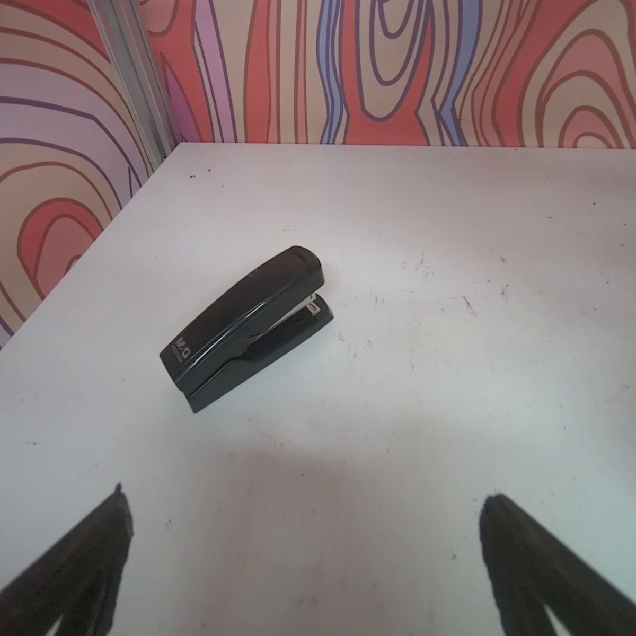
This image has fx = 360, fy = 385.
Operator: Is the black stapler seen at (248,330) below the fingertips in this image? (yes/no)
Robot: no
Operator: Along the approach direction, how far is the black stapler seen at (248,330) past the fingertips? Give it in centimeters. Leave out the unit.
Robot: 10.3
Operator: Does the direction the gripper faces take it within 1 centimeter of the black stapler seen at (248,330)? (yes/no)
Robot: no
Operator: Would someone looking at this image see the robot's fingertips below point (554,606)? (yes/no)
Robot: no
